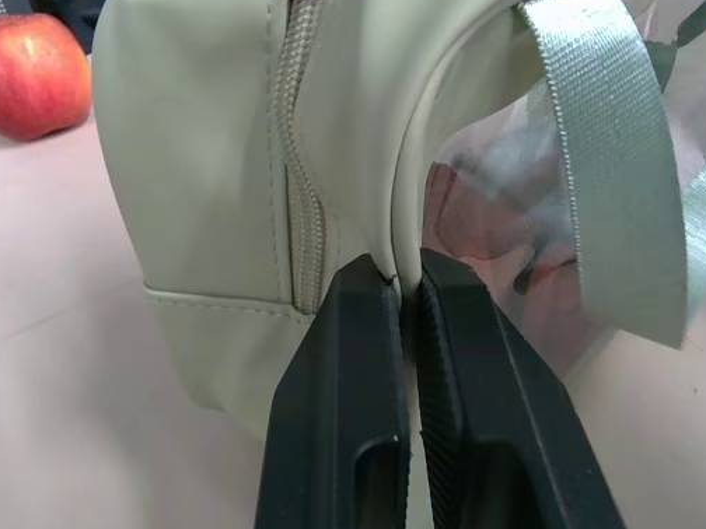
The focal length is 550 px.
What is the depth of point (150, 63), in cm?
12.4
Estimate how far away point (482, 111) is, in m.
0.095
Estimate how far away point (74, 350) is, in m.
0.229
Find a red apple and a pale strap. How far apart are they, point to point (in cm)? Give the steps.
Red apple: at (23, 63), depth ≈ 37.7 cm
Pale strap: at (650, 248), depth ≈ 9.4 cm
Difference in the image plane ≈ 30.0 cm
Depth difference = 37.7 - 9.4 = 28.3 cm
Straight-line distance = √(difference in the image plane² + depth difference²) = √(30.0² + 28.3²) = 41.2 cm
